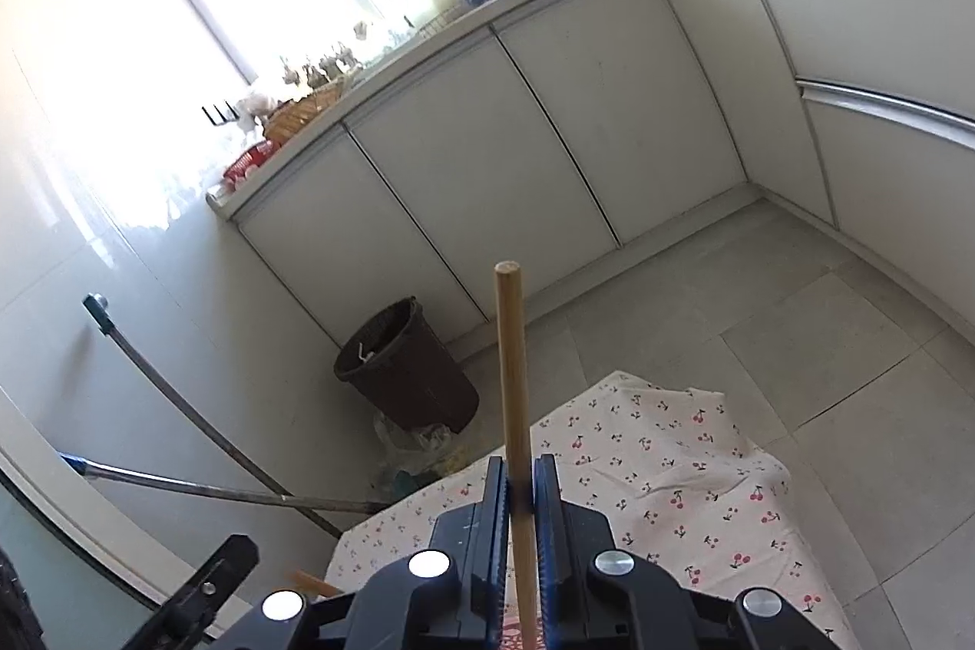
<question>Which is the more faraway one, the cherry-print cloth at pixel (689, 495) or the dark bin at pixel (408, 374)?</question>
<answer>dark bin</answer>
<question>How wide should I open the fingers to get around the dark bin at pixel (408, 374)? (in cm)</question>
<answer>21.4</answer>
